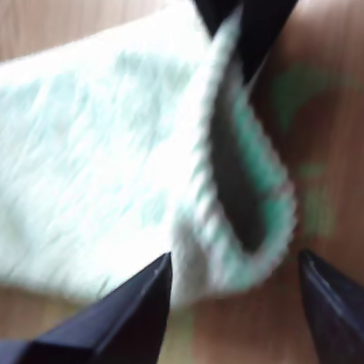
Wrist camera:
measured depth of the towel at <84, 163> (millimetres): 215
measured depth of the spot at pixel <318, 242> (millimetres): 140
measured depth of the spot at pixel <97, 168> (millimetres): 208
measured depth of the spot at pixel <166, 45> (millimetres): 186
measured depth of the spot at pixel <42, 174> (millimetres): 237
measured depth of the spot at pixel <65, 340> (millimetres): 83
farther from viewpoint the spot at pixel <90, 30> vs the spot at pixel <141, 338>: spot at pixel <90, 30>
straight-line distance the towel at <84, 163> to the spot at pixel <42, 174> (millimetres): 36
